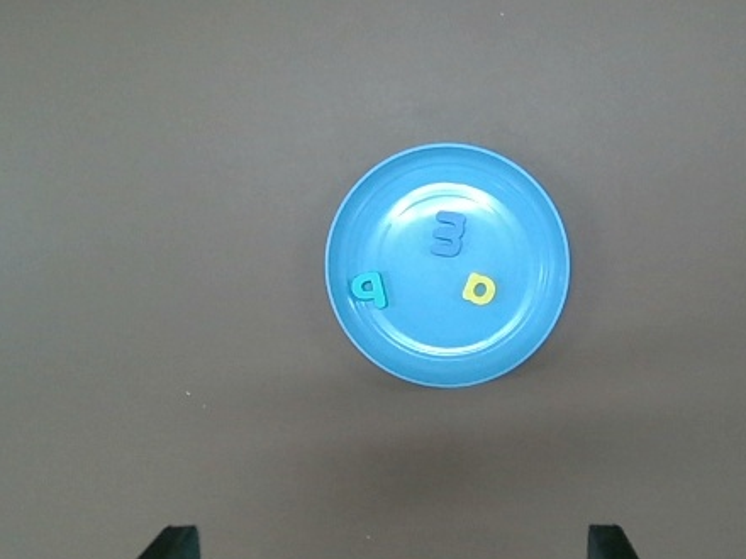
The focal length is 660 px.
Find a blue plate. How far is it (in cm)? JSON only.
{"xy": [450, 275], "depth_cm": 55.0}
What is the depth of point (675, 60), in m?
0.534
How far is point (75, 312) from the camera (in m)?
0.567
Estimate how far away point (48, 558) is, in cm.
59.1
